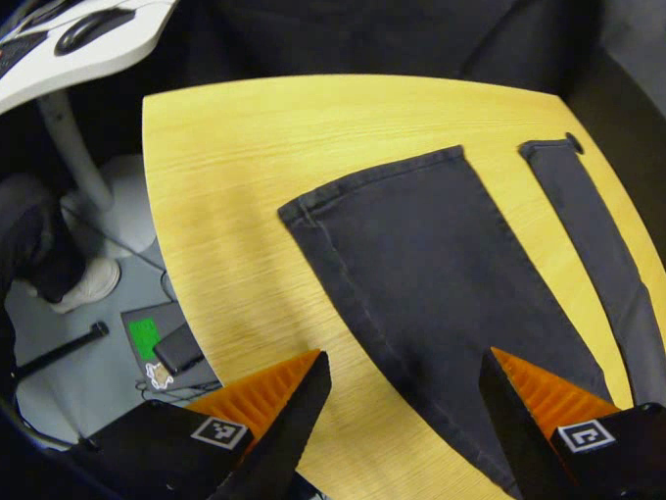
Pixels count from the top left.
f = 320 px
how far away is the spot at (x=294, y=346) from the camera in this shot
Answer in inches. Answer: ~7.1 inches
Is the worktop located at (x=231, y=160) more distant from the camera than 20 inches? Answer: no
From where this photo was taken, how far away is the spot at (x=431, y=15)? Answer in inches. Answer: ~17.8 inches
How far is the spot at (x=648, y=321) from me, looking through this camera? Answer in inches. Answer: ~10.9 inches
What depth would a depth sensor at the camera report for the spot at (x=553, y=400)? Answer in inches. Answer: ~3.2 inches
Where along the depth axis is the spot at (x=621, y=151), counting from the camera? Answer in inches. Answer: ~15.1 inches
Report the depth value at the spot at (x=277, y=34). Answer in inches. Answer: ~20.0 inches
How far apart are the worktop located at (x=231, y=160) and the spot at (x=277, y=34) in real space, point to point? Answer in inches. Answer: ~20.6 inches
